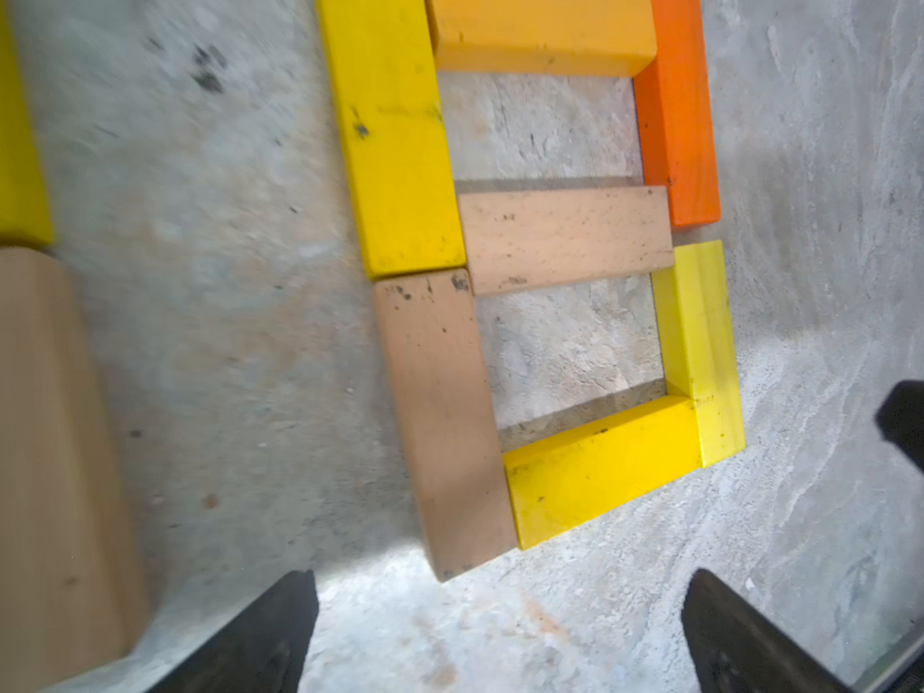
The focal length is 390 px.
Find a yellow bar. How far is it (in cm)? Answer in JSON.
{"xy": [373, 34], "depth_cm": 11.0}
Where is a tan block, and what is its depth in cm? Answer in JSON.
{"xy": [543, 237], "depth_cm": 13.0}
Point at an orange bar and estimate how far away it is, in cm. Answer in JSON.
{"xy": [670, 85], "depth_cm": 15.4}
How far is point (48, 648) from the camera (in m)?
0.082
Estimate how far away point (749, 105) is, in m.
0.191
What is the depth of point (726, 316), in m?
0.169
